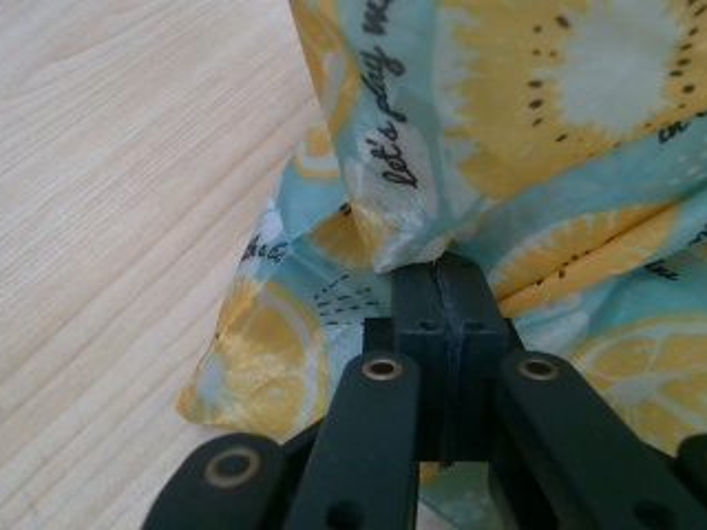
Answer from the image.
Prompt: From this vantage point, how far off is pixel (127, 175)? Tell me briefly.
Response: Roughly 16.4 centimetres from the viewpoint.

Prompt: the camera and pixel (199, 436) less than 8.5 centimetres apart?
Response: no

Prompt: Which is nearest the camera out of pixel (431, 361) and pixel (210, 422)? Tell me briefly.
Response: Pixel (431, 361).

Prompt: please estimate depth for pixel (694, 323)
Tell me briefly.
Response: 11.3 centimetres, roughly.

